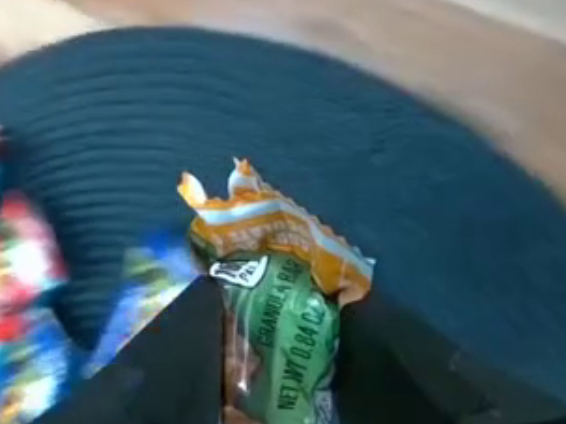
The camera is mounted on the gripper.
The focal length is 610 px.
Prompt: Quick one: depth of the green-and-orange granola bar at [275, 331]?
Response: The camera is 9.2 cm from the green-and-orange granola bar at [275, 331].

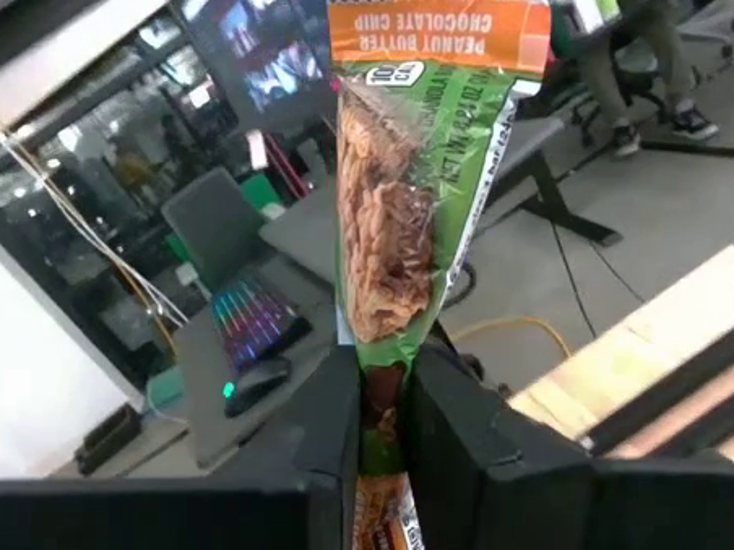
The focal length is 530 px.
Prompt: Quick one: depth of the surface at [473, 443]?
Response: The camera is 6.6 cm from the surface at [473, 443].

